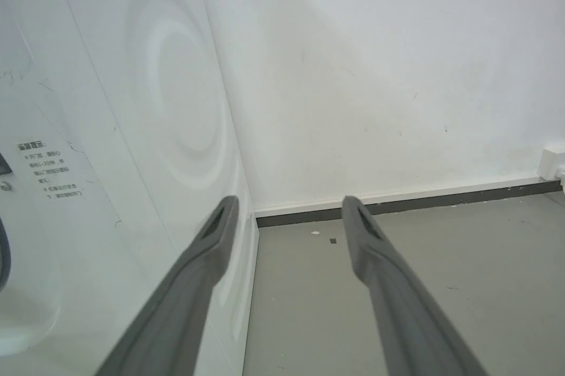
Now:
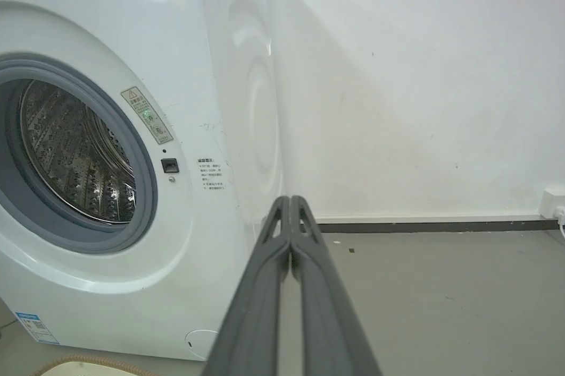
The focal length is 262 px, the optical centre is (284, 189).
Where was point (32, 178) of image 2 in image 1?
out of view
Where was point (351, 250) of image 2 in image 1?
[333, 241]
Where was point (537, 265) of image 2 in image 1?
[544, 236]
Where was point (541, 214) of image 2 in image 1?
[540, 176]
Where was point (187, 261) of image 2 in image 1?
[71, 310]
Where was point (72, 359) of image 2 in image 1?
out of view
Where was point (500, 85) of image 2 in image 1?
[493, 24]
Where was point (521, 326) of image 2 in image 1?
[540, 315]
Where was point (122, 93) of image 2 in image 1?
out of view
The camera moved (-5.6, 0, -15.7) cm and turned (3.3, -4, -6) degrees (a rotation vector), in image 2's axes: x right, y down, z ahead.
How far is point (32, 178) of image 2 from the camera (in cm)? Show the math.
Same point in image 1: out of view, so can't triangulate
Depth by eye ≈ 51.1 cm
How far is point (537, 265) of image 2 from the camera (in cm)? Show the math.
Same point in image 1: (544, 236)
Lens distortion: too large to triangulate
Depth by eye ≈ 75.4 cm
